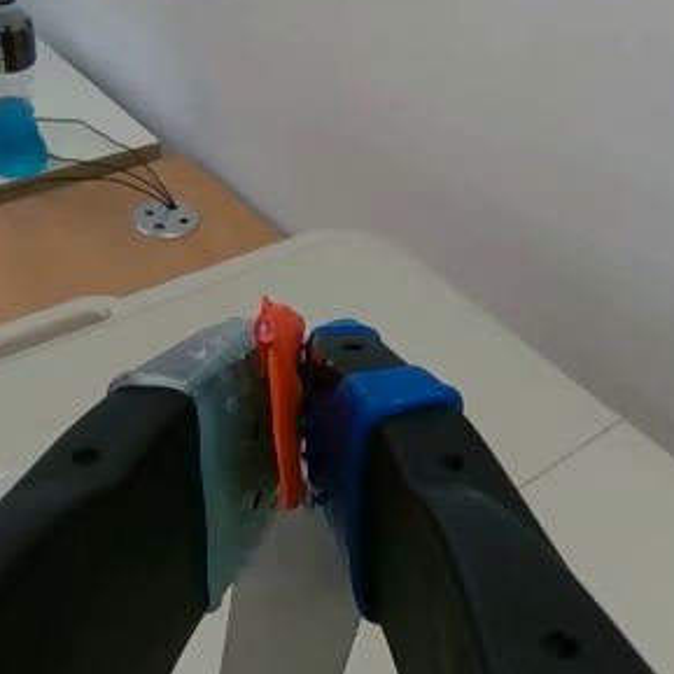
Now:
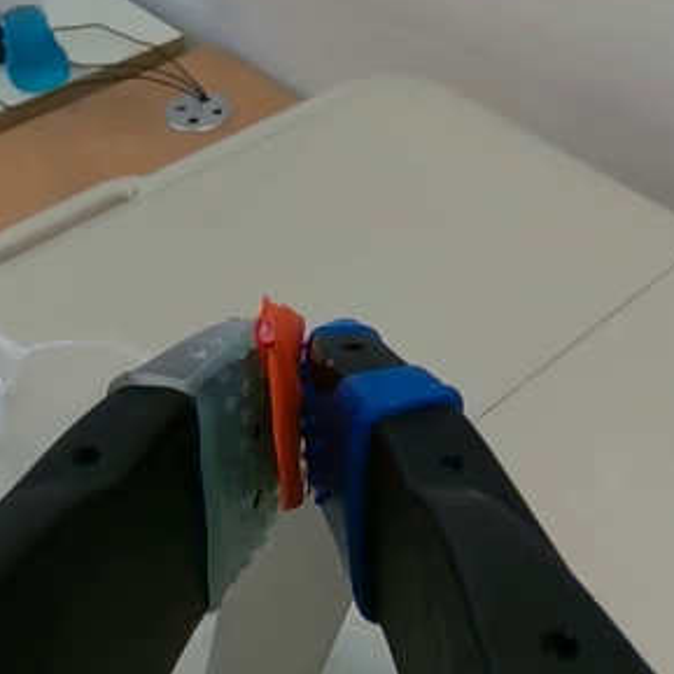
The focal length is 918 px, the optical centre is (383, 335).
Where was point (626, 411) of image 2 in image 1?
hidden
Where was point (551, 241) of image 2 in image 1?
[483, 408]
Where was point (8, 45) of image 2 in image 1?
out of view
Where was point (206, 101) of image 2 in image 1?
[174, 209]
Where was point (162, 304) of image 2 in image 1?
hidden
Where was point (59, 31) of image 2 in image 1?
[41, 122]
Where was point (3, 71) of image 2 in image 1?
out of view
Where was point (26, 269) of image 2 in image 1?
out of view
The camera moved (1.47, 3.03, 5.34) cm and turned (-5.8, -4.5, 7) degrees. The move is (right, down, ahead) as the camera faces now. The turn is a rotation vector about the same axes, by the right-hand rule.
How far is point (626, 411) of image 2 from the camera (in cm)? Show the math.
In image 1: hidden, so can't triangulate
Depth ≈ 43.9 cm
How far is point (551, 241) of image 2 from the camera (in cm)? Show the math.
In image 1: (483, 408)
Lens distortion: small
Without the rotation = (483, 408) rotated by (5.8, 4.5, -7) degrees = (559, 298)
Parallax in y = 298 - 241 = 57 px
Pixels from centre = 298 - 335 = -37 px
Depth = (focal length × move down - pixels from centre × move ahead) / parallax = (918 × 3.03 - (-37) × 5.34) / 57 = (2781.54 - (-197.58)) / 57 = 2979.12 / 57 = 52.3 cm
